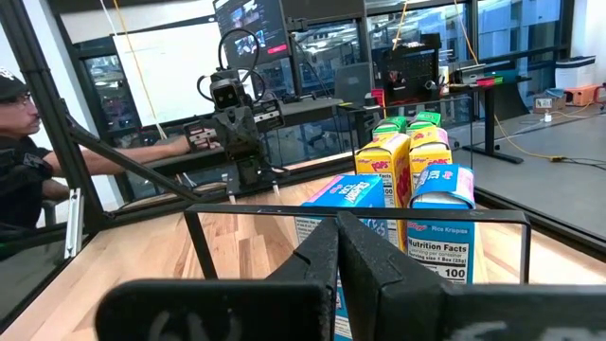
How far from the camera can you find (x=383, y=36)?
3856mm

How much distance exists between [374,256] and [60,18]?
4417 millimetres

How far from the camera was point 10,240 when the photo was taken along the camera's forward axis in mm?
689

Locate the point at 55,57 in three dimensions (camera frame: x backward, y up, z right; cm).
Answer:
(-308.8, 115.2, -257.1)

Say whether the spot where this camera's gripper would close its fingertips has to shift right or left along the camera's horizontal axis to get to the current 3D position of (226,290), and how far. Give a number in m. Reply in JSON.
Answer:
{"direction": "left", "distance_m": 0.020}

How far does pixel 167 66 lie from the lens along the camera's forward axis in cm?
335.5

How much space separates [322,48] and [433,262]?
381.4 centimetres

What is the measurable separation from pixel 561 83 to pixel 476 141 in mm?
2398

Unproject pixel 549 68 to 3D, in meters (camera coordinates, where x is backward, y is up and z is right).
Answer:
(-4.744, 1.593, 3.762)

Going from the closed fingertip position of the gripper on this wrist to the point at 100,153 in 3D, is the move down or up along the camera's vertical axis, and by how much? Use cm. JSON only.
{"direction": "up", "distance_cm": 5.6}

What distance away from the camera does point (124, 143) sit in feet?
11.664

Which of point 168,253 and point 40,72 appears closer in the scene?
point 168,253

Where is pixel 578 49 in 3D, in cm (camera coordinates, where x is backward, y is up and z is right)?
(-453.4, 180.2, 401.2)

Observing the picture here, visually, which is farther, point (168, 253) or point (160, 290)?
point (168, 253)

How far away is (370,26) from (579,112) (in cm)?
330.0

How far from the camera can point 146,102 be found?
3369mm

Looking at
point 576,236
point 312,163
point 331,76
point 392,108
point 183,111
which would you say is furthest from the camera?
point 331,76

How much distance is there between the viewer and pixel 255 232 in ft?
1.857

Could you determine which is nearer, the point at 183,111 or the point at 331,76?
the point at 183,111

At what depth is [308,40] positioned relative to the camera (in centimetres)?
363.9

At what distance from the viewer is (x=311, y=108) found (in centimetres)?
118.7

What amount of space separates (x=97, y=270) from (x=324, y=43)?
11.883 ft

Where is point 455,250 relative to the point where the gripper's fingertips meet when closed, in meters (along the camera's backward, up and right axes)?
(-0.072, -0.029, 0.077)

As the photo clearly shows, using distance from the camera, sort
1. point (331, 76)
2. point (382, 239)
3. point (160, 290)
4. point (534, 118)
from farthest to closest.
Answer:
1. point (534, 118)
2. point (331, 76)
3. point (382, 239)
4. point (160, 290)

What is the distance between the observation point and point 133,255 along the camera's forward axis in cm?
56.3

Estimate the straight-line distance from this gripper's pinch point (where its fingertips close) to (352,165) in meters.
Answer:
0.726

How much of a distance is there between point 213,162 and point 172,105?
2680 millimetres
